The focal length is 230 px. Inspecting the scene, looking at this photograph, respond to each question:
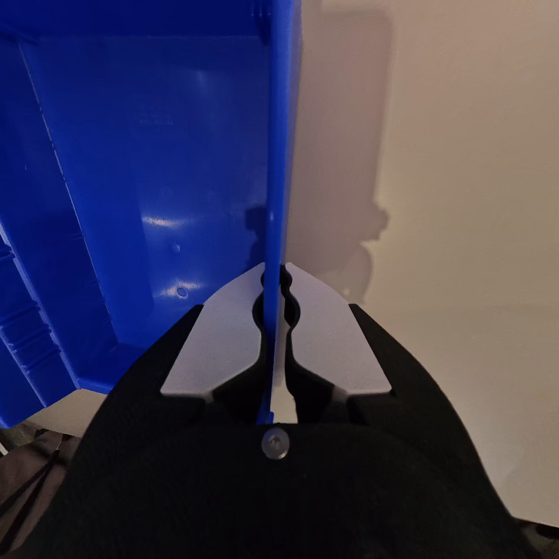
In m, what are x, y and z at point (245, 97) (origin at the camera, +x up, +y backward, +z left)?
(0.110, -0.142, 0.020)

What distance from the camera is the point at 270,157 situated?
0.076m

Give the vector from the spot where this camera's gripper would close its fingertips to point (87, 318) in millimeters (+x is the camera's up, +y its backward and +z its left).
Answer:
(-44, -84, 187)

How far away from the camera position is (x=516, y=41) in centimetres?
11.2

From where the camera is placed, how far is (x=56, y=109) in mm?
167

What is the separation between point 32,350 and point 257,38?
0.278 metres

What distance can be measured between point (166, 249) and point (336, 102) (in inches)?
6.48

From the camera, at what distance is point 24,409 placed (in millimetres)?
195

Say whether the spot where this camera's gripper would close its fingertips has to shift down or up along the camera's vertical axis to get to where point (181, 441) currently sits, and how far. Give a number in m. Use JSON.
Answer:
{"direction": "down", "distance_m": 0.041}

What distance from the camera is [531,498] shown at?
254 mm

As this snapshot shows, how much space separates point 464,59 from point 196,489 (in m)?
0.199

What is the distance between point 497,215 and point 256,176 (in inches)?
6.07

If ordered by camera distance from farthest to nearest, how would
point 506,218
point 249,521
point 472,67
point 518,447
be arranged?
point 518,447 → point 506,218 → point 472,67 → point 249,521

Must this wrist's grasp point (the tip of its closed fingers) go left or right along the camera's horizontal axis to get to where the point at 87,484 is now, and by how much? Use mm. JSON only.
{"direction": "left", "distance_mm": 38}

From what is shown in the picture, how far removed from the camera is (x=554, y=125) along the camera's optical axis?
12.2cm

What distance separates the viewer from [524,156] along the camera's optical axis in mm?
130

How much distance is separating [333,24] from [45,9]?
6.08 inches

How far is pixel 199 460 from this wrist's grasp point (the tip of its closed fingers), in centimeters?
10.8

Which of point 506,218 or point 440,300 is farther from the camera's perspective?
point 440,300

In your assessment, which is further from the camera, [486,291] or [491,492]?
[486,291]

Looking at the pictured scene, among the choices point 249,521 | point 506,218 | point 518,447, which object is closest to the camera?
point 249,521

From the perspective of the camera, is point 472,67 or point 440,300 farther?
point 440,300

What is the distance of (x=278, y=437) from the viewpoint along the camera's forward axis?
52mm

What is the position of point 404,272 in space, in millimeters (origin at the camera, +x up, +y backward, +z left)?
(5, -172, -91)

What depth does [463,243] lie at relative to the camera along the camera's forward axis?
0.508 ft

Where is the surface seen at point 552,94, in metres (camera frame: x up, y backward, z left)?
(0.092, -0.117, -0.136)

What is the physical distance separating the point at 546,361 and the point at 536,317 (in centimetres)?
4.4
